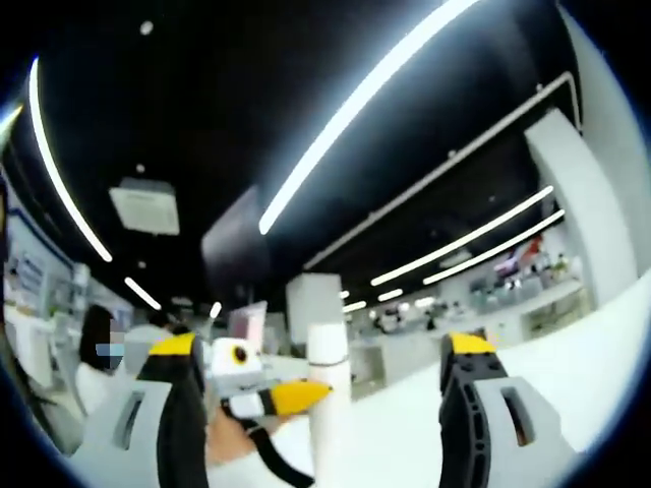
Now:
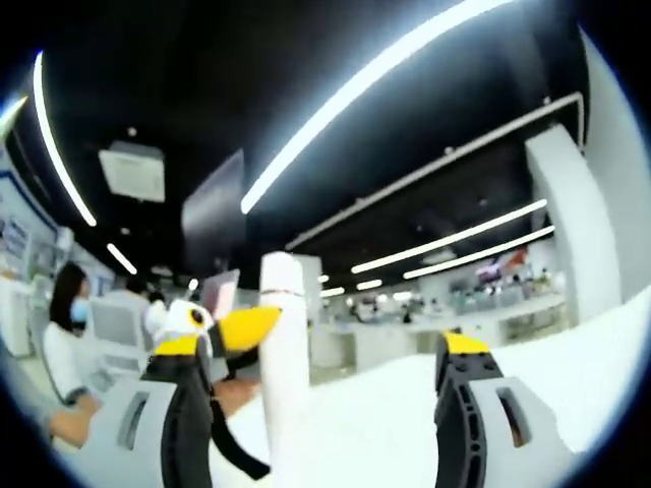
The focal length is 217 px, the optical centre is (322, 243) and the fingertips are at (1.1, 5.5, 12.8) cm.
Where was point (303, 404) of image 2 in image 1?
[343, 425]
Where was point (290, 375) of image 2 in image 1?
[332, 406]
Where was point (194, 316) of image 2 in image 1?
[237, 354]
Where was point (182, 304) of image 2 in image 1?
[222, 342]
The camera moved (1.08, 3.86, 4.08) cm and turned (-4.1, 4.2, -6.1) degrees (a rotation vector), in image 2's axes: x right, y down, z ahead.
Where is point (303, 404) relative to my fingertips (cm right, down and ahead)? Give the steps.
Match in image 1: (343, 425)
Lens distortion: too large to triangulate
Depth by eye ≈ 13.8 cm
Right of the camera ≈ -1.5 cm
Down from the camera ≈ 12.8 cm
Offset = (right, down, depth) - fingertips = (-1.5, 12.8, 13.8) - (1.1, 5.5, 12.8) = (-2.6, 7.3, 1.0) cm
Would closing now pinch that exact spot? no
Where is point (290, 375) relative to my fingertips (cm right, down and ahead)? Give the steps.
Match in image 1: (332, 406)
Lens distortion: too large to triangulate
Depth by eye ≈ 14.1 cm
Right of the camera ≈ -2.4 cm
Down from the camera ≈ 10.0 cm
Offset = (right, down, depth) - fingertips = (-2.4, 10.0, 14.1) - (1.1, 5.5, 12.8) = (-3.5, 4.5, 1.3) cm
Would closing now pinch that exact spot? no
